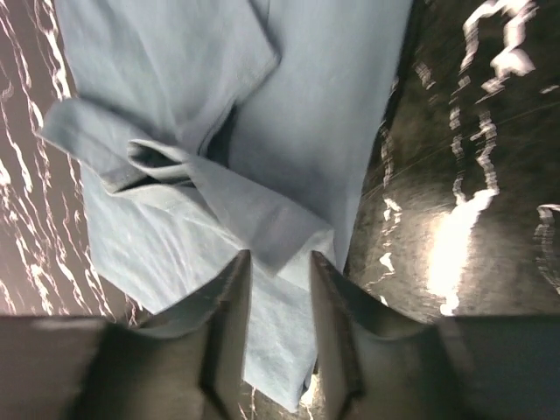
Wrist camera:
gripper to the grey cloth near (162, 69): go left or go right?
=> Left for the grey cloth near (162, 69).
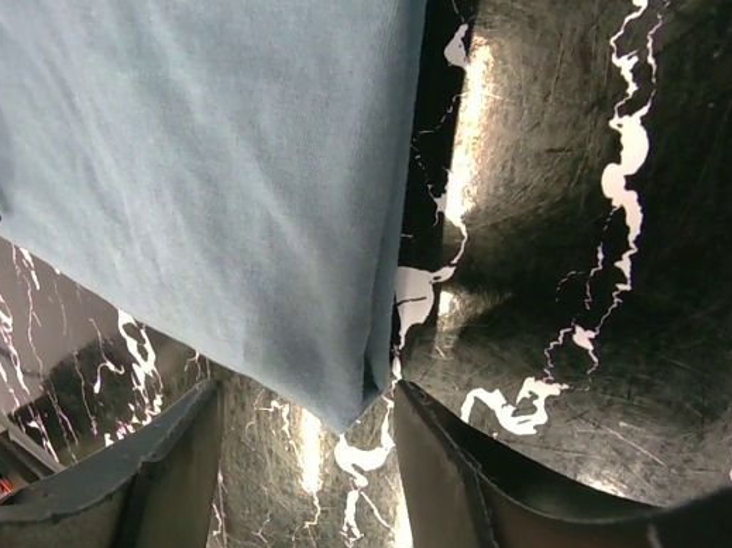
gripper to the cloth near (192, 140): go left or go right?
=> Left for the cloth near (192, 140).
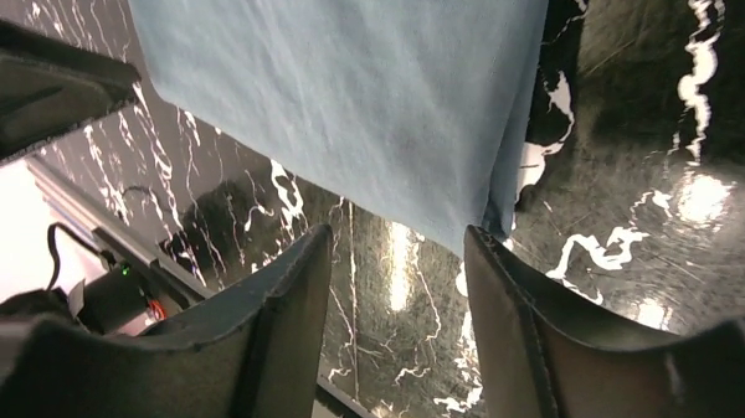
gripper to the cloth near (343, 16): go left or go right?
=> Left for the cloth near (343, 16).
